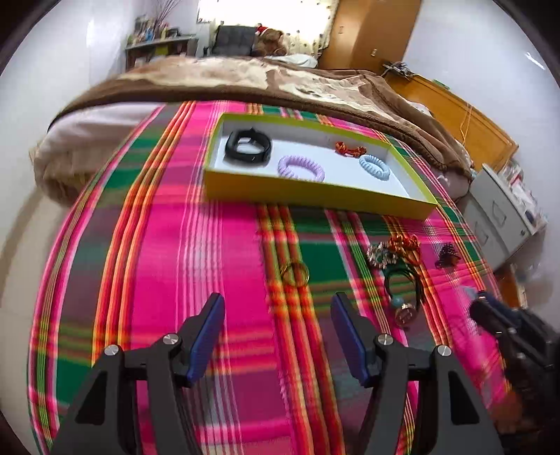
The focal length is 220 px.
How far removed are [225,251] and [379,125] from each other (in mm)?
623

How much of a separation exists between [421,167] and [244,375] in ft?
1.580

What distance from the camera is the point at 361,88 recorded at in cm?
121.0

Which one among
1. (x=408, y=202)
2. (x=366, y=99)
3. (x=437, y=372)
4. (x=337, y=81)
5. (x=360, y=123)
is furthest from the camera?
(x=337, y=81)

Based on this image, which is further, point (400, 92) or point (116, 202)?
point (400, 92)

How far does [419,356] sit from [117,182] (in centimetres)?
27.8

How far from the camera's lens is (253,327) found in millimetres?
131

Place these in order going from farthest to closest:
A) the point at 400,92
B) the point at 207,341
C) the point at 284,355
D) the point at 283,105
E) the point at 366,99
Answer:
the point at 400,92
the point at 366,99
the point at 283,105
the point at 284,355
the point at 207,341

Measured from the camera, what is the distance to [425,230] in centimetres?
23.8

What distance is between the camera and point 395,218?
0.232 meters

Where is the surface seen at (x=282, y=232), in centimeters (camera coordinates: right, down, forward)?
(0.5, -0.7, 18.3)

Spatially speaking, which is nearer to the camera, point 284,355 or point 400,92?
point 284,355

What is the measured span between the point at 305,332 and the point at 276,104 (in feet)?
1.759

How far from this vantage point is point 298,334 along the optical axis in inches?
5.24

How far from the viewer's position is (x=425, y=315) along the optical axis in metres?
0.159

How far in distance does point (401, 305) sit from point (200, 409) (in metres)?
0.163

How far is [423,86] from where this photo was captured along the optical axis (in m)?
1.098

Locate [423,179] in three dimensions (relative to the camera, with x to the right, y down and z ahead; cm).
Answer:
(28.5, -12.0, 33.4)

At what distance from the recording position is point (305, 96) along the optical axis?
719 millimetres

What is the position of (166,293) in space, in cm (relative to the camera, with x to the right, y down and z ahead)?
(-7.5, 3.5, 13.1)

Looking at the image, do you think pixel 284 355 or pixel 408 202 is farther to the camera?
pixel 408 202

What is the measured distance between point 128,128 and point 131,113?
0.045 meters

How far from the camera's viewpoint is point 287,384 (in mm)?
111
